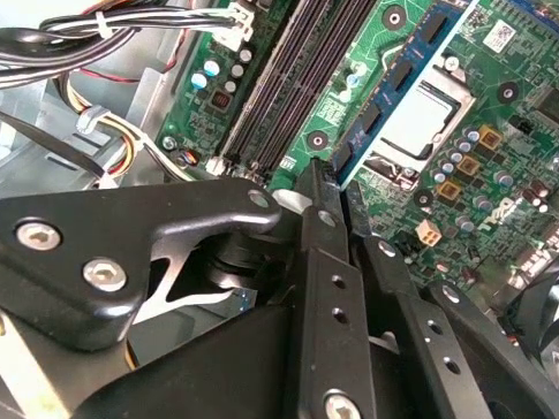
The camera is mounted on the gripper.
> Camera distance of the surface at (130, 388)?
64 mm
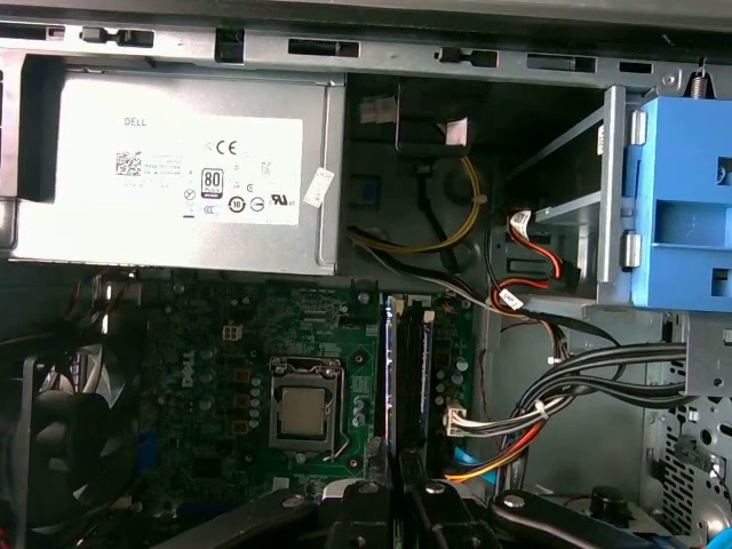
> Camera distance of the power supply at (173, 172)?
181 mm
